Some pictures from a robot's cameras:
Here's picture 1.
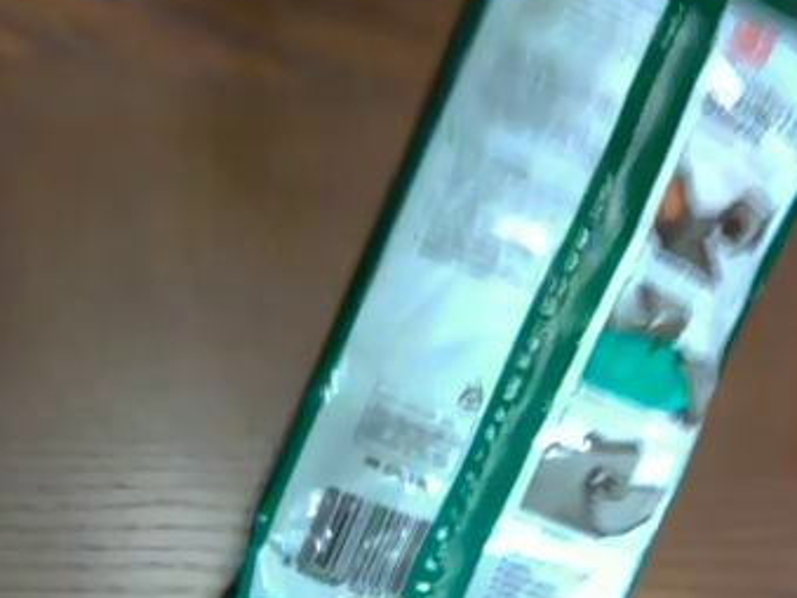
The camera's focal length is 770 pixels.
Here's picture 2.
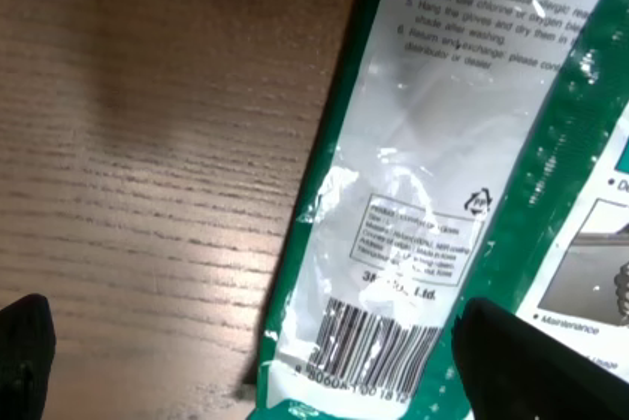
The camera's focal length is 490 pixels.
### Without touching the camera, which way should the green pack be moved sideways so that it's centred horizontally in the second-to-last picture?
left

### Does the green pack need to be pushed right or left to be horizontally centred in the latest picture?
left

